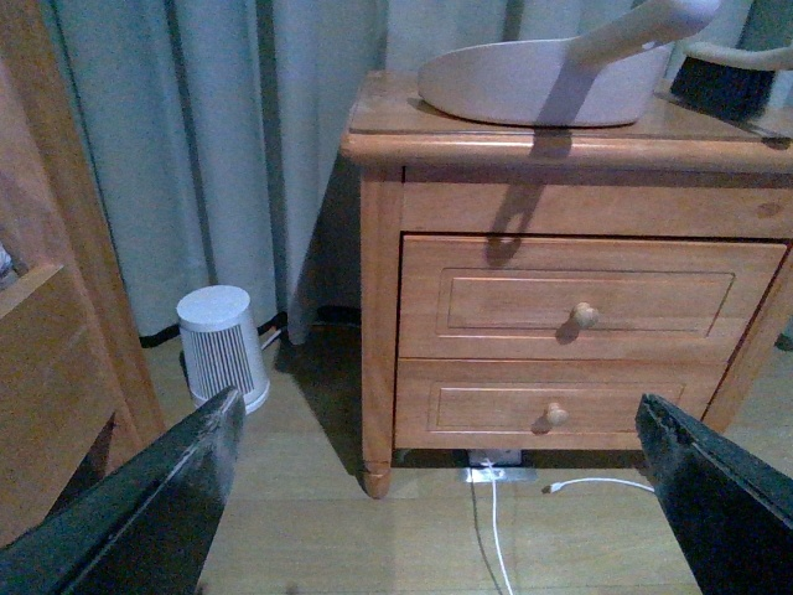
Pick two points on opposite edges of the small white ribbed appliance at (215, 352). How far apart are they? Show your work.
True size ≈ 12.0 cm
Opposite edges: (183, 360), (259, 342)
Size in the image = √((259 - 183)² + (360 - 342)²) = 78 px
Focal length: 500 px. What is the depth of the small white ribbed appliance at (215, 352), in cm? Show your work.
Depth = focal length · true size / size in the image = 500 · 12.0 / 78 = 76.9 cm
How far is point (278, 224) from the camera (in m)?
0.891
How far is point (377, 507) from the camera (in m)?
0.690
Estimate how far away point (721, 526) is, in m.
0.079
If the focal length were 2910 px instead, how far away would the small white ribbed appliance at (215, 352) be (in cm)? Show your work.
Depth = focal length · true size / size in the image = 2910 · 12.0 / 78 = 447.7 cm
